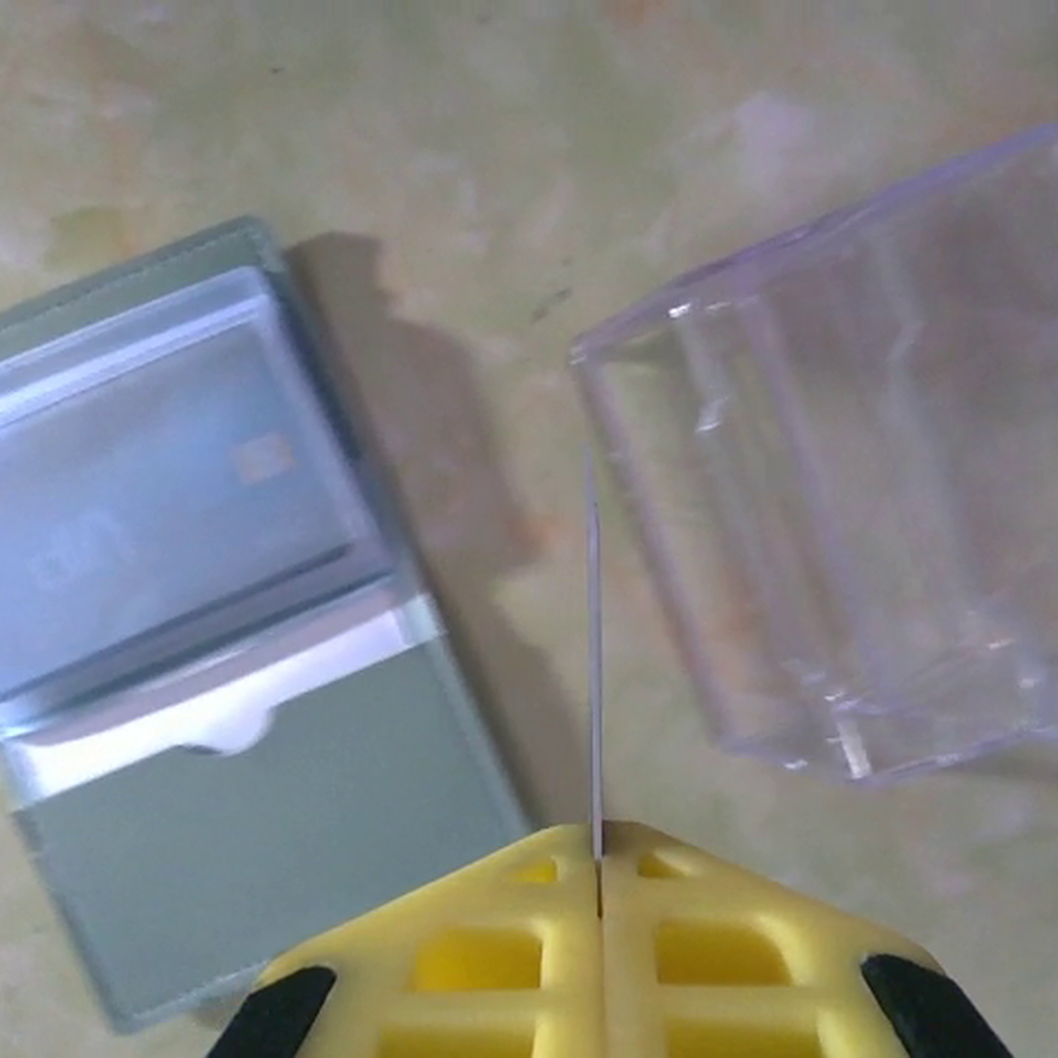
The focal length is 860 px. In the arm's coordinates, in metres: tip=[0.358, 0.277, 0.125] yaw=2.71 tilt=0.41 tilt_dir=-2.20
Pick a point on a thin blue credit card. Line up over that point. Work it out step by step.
Thin blue credit card: at (594, 662)
Spot straight below the gripper: (553, 672)
Offset right in the image ≈ 0.010 m
Offset up in the image ≈ 0.001 m
Image right, in the arm's axes = (cos(yaw), sin(yaw)) = (cos(2.71), sin(2.71)) = (-0.908, 0.418)
Image up, in the arm's axes = (-sin(yaw), cos(yaw)) = (-0.418, -0.908)
Move = offset right × image right + offset up × image up = 0.010 × (-0.908, 0.418) + 0.001 × (-0.418, -0.908) = (-0.009, 0.003) m
Goal = tip + move = (0.358, 0.277) + (-0.009, 0.003) = (0.349, 0.280) m
Length of the move = √((-0.009)² + 0.003²) = 0.009 m
Lined up already (within 0.02 m)? 0.009 < 0.02, so yes
